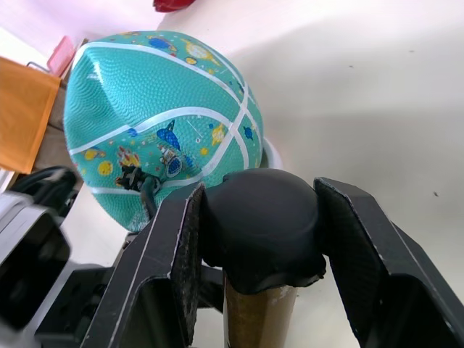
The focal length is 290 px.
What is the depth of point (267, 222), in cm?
7.7
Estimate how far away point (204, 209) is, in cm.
8.6
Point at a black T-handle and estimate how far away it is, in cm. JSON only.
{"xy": [262, 217], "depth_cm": 7.8}
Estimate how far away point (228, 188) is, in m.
0.09
